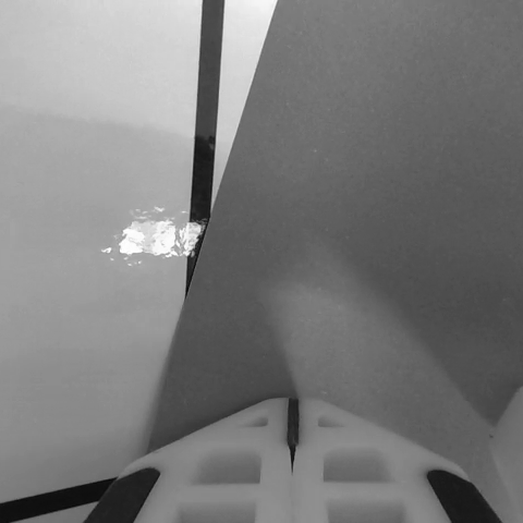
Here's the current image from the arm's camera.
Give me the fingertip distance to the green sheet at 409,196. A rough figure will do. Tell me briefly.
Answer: The distance from the fingertips to the green sheet at 409,196 is 2 inches.
